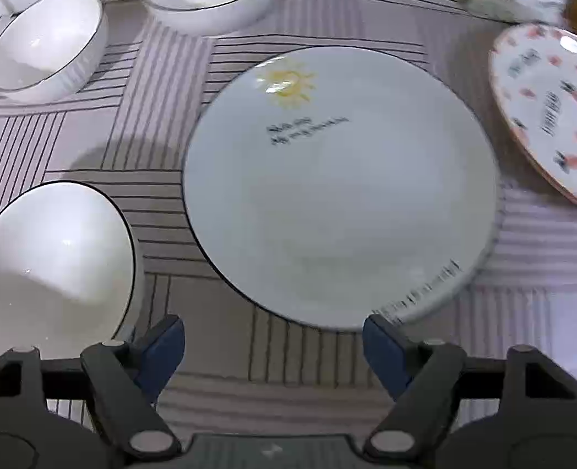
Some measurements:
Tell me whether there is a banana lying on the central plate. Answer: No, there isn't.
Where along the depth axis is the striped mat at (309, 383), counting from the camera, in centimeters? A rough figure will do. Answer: approx. 23 centimetres
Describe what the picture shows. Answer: A pale plate with a yellow sun and some writing sits on a striped cloth, with white bowls and a patterned plate around it and black gripper fingers at the bottom edge.
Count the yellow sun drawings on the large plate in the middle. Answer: There is one yellow sun drawing.
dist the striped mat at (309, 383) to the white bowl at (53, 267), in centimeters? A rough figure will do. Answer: approx. 18 centimetres
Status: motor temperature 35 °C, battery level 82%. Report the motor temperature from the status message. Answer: 35 °C
